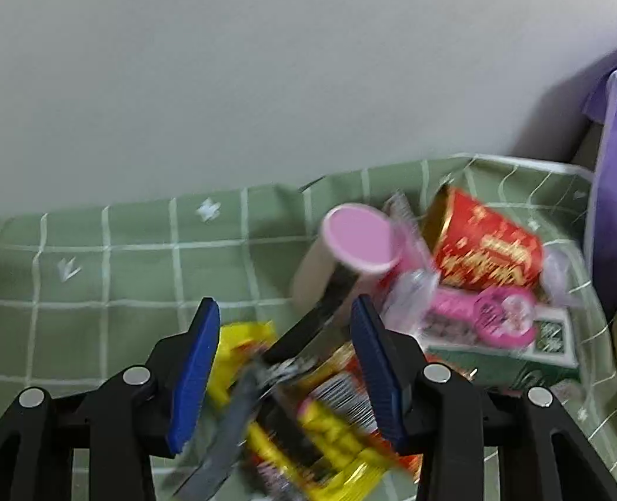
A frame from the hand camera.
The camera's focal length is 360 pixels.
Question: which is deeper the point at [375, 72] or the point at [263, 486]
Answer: point at [375, 72]

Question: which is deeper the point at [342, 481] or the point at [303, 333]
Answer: point at [303, 333]

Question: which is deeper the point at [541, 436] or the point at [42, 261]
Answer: point at [42, 261]

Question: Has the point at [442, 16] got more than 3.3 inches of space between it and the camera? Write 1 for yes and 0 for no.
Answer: 1

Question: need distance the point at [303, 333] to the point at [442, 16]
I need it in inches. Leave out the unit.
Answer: 8

